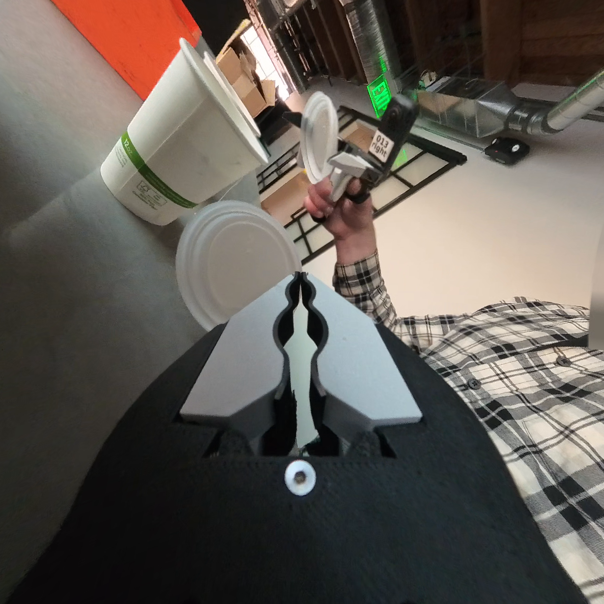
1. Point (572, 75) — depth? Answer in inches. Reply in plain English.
Point (572, 75) is at a depth of 83.7 inches.
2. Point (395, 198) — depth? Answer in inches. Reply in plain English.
Point (395, 198) is at a depth of 101.8 inches.
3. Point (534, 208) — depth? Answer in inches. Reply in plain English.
Point (534, 208) is at a depth of 69.4 inches.
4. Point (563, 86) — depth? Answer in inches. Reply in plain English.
Point (563, 86) is at a depth of 87.6 inches.
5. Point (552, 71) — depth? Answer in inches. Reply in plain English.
Point (552, 71) is at a depth of 88.3 inches.
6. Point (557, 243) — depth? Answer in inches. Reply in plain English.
Point (557, 243) is at a depth of 61.6 inches.
